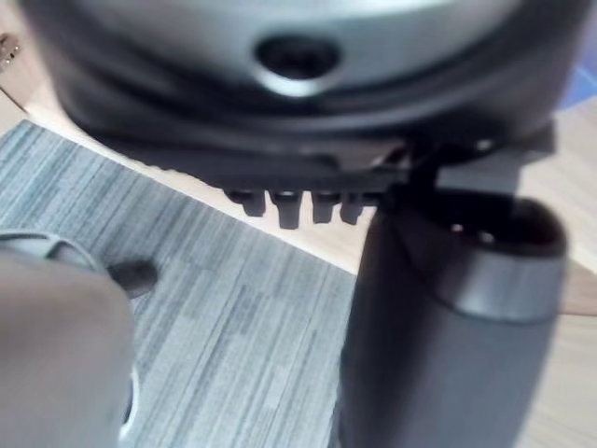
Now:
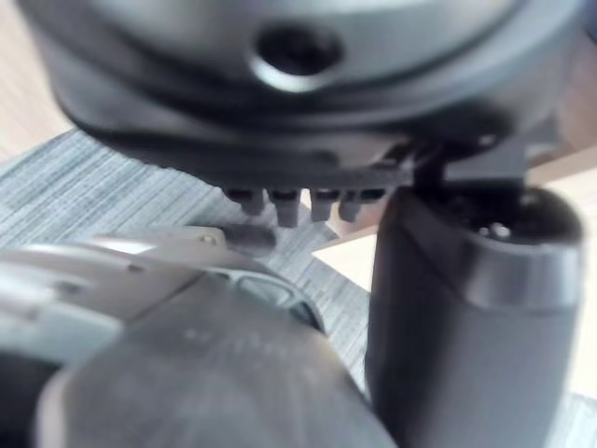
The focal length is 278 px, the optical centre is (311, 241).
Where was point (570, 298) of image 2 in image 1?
moved
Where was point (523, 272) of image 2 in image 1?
moved
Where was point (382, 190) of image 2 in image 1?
on the gripper
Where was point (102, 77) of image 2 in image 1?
moved
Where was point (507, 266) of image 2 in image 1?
moved
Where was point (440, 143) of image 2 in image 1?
on the gripper
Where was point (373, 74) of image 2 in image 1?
moved
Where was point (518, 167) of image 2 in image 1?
moved
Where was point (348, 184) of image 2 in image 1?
on the gripper
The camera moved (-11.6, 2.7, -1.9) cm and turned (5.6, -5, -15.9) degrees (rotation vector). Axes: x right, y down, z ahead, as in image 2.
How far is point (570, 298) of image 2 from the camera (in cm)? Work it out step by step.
In image 1: it moved, so can't triangulate
Depth by eye: about 4.7 cm
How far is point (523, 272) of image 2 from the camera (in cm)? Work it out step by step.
In image 1: it moved, so can't triangulate
Depth by eye: about 4.6 cm
